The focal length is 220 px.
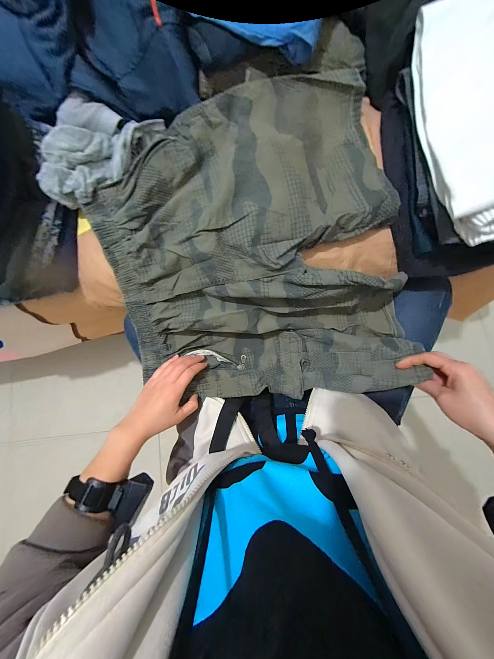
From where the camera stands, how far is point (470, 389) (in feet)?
0.889

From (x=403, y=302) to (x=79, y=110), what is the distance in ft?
2.100

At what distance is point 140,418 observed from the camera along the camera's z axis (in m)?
0.354

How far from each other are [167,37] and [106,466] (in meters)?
0.617

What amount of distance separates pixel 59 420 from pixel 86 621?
1163 mm

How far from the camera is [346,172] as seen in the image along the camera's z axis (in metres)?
0.349

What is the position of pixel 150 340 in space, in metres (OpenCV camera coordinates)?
(-0.183, 0.020, 0.415)

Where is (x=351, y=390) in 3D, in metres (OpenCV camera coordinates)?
(0.177, 0.103, 0.372)

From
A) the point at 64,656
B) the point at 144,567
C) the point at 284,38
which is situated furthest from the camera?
the point at 284,38

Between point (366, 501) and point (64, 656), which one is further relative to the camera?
point (366, 501)

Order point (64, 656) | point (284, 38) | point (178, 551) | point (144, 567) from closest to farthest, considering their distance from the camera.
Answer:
point (64, 656), point (144, 567), point (178, 551), point (284, 38)

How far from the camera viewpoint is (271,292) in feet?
1.162

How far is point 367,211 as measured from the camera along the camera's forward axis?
0.322m

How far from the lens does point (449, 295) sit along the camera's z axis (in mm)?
385

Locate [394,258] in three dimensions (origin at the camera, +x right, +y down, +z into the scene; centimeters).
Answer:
(24.8, -12.0, 36.9)

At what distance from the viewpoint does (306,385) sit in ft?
1.327

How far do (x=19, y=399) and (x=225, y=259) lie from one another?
1116mm

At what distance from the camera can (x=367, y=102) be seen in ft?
1.219

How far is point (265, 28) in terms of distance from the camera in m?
0.310

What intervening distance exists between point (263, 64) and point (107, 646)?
62.9cm

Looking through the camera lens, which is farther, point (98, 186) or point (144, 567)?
point (98, 186)

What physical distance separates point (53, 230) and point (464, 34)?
0.628m

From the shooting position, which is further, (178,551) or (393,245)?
(393,245)
